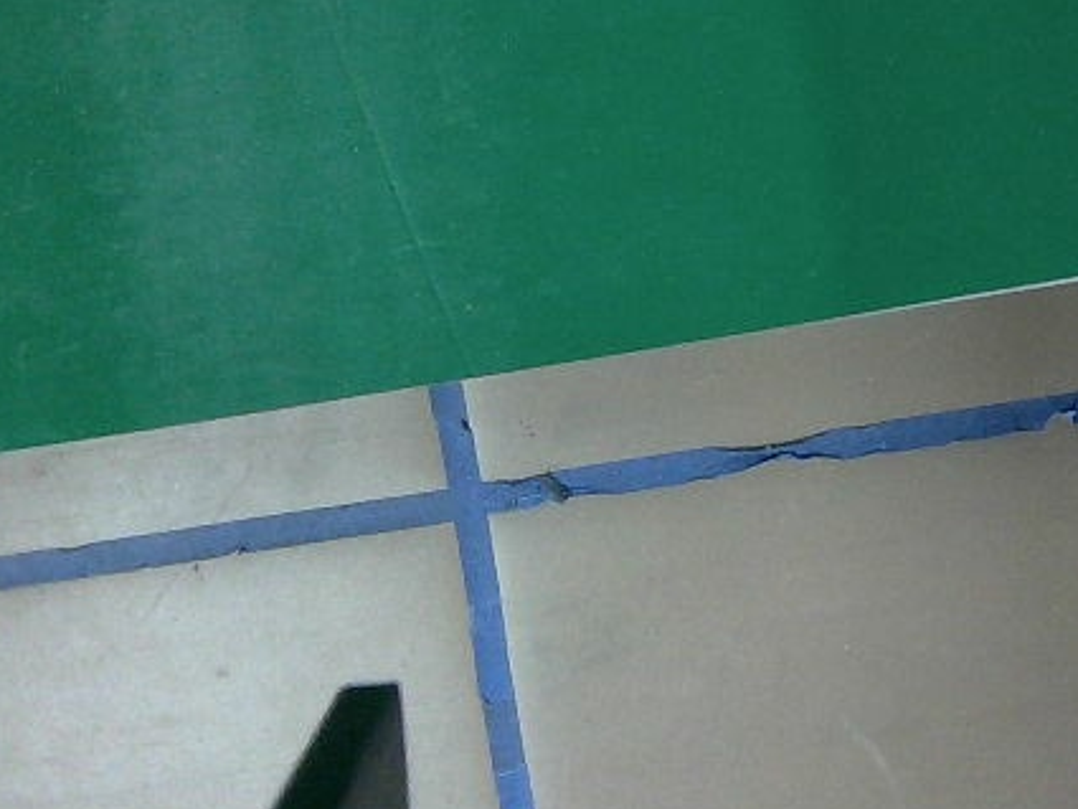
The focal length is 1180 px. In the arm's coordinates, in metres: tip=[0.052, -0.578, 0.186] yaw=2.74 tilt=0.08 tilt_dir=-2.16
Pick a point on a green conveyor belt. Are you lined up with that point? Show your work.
Green conveyor belt: at (518, 34)
Going straight down, the gripper lands at: (700, 452)
Error right in the picture ≈ -0.043 m
Error up in the picture ≈ 0.111 m
Picture right, in the arm's axes = (cos(yaw), sin(yaw)) = (cos(2.74), sin(2.74)) = (-0.920, 0.391)
Picture up, in the arm's axes = (-sin(yaw), cos(yaw)) = (-0.391, -0.920)
Move = error right × picture right + error up × picture up = -0.043 × (-0.920, 0.391) + 0.111 × (-0.391, -0.920) = (-0.004, -0.119) m
New position = tip + move = (0.052, -0.578) + (-0.004, -0.119) = (0.048, -0.697) m
Distance to move = √((-0.004)² + (-0.119)²) = 0.119 m
Lined up (within 0.02 m)? 0.119 ≥ 0.02, so no
